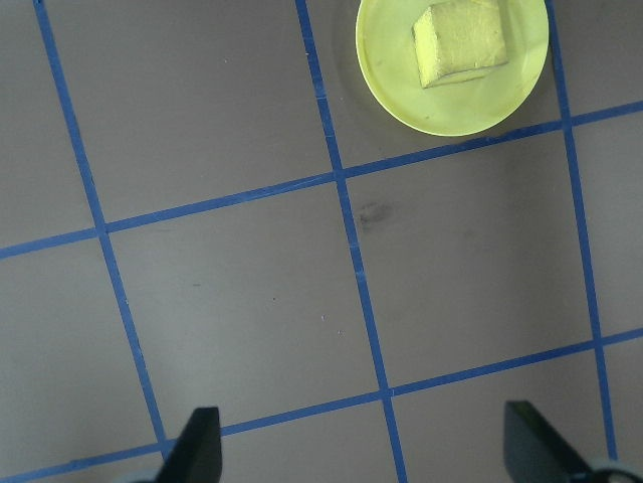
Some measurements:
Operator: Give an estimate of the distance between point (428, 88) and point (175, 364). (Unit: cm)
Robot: Around 38.1 centimetres, point to point.
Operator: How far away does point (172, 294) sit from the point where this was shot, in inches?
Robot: It's 18.7 inches away.
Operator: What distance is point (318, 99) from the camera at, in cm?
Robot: Estimated at 45.5 centimetres.
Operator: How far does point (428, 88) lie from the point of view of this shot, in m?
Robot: I'd say 0.455 metres.
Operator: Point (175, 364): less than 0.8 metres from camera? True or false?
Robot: true
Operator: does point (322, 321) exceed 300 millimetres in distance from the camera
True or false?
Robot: true
